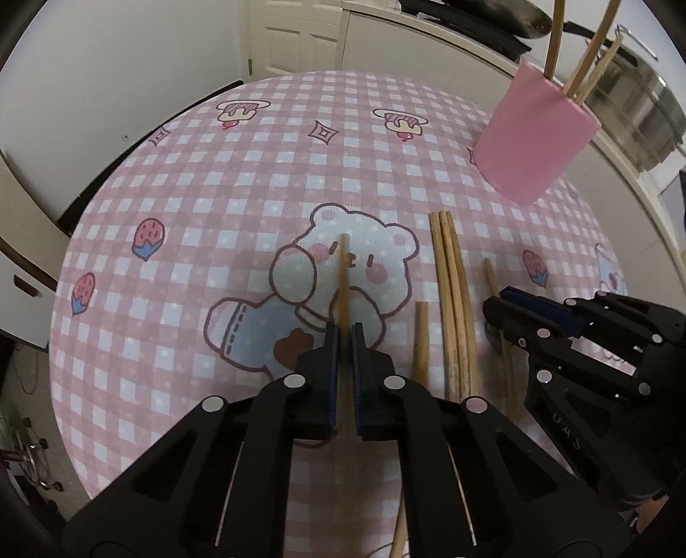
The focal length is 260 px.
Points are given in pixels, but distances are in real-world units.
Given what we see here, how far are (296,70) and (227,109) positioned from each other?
1183mm

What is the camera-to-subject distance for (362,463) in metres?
0.100

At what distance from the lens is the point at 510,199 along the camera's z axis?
195 millimetres

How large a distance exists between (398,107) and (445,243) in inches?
6.41

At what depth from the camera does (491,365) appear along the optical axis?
0.425 feet

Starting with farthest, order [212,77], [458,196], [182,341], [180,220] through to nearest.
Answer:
[212,77] → [458,196] → [180,220] → [182,341]

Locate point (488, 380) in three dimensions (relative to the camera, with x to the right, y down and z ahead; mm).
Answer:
(82, 66, 125)

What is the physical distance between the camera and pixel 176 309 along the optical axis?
120 mm

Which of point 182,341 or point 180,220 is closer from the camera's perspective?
point 182,341

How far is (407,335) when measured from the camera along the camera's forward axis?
5.21 inches

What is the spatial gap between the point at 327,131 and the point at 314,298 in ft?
0.460

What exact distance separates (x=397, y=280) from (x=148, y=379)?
0.148m

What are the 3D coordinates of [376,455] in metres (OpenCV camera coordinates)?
(0.015, 0.091, 0.103)

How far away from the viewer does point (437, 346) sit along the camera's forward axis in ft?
0.431

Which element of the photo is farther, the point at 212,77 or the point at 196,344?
the point at 212,77

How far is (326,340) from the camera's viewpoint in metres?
0.107

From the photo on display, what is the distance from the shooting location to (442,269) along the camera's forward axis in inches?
5.91

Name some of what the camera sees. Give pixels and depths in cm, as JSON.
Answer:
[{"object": "lone chopstick", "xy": [343, 275], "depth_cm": 14.3}]
